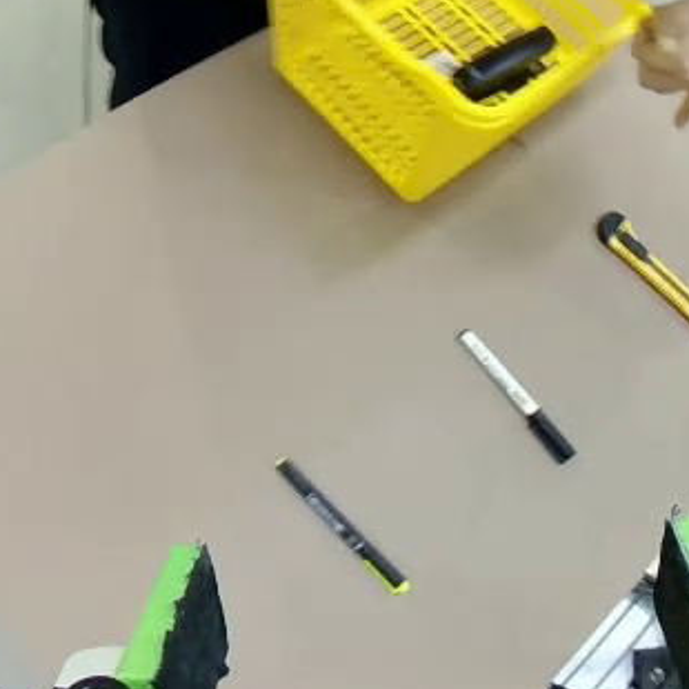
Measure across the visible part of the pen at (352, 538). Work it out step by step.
True span ≈ 13.3 cm
Edges: (278, 464), (404, 590)
Apparent span = √((404 - 278)² + (590 - 464)²) = 178 px
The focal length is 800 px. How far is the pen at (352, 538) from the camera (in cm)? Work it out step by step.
Distance from the camera = focal length · true span / apparent span = 800 · 13.3 / 178 = 59.8 cm
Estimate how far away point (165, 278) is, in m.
0.62
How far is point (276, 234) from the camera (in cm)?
65.7
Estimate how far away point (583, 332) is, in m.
0.70
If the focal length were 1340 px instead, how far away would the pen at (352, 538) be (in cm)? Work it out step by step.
Distance from the camera = focal length · true span / apparent span = 1340 · 13.3 / 178 = 100.1 cm
